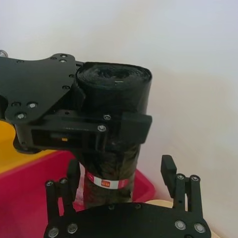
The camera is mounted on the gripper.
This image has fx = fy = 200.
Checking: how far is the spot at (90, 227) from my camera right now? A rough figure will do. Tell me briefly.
It's roughly 9 cm from the lens.
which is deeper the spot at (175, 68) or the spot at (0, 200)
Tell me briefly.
The farther one is the spot at (0, 200).
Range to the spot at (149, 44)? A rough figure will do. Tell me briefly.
About 29 cm.
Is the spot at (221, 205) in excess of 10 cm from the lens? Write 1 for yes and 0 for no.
1
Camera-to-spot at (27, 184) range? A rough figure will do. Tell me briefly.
It's about 34 cm away.
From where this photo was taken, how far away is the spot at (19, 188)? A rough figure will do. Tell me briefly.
It's about 33 cm away.
